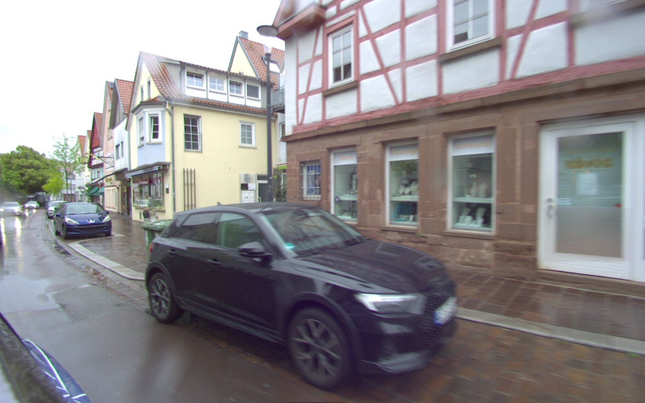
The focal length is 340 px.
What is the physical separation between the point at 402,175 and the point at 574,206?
3.26 m

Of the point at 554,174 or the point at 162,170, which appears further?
the point at 162,170

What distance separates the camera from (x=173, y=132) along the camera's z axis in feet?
56.3

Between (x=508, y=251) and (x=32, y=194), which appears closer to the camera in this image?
(x=508, y=251)

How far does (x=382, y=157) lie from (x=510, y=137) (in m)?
2.43

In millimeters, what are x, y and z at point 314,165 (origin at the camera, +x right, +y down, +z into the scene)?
(-71, -868, 8664)

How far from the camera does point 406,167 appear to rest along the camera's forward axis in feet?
24.7

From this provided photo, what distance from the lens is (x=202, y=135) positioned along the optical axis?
18129 mm

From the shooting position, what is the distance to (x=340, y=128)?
7.76 m

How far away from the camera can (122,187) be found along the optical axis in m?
31.1

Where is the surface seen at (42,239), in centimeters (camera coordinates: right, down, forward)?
(-1225, 168, 1494)

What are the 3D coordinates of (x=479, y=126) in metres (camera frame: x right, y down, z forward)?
(2.73, -1.21, 5.65)

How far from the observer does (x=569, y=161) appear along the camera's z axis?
16.9 feet

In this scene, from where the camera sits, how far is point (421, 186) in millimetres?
6570

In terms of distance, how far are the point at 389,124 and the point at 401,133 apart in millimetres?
347

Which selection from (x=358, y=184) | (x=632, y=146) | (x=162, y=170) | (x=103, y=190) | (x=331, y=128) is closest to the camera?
(x=632, y=146)

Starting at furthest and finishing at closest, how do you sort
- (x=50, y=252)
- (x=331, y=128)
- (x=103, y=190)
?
(x=103, y=190) → (x=50, y=252) → (x=331, y=128)

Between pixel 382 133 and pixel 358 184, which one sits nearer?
pixel 382 133

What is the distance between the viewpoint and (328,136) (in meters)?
8.08

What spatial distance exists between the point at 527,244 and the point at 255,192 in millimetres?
16419

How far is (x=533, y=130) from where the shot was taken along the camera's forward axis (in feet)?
16.7

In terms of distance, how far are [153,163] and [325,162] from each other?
42.8 feet

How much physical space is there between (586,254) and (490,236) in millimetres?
1241
